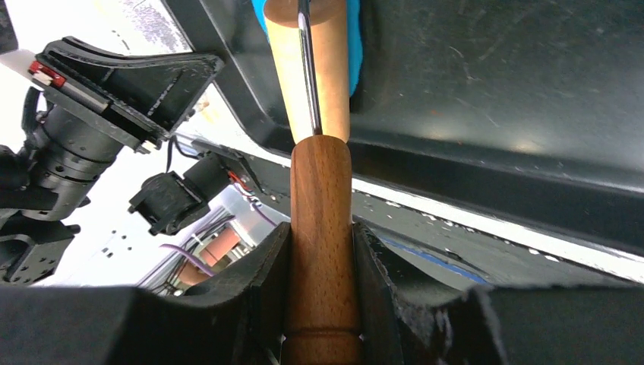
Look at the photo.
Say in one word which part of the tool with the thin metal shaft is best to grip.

Handle

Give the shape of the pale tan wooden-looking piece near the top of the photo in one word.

Cylindrical

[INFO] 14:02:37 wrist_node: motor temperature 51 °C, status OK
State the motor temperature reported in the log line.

51 °C

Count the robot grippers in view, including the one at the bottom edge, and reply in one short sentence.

There are two robot grippers in view.

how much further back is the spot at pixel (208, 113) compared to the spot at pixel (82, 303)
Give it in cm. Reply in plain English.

42.1cm, approximately.

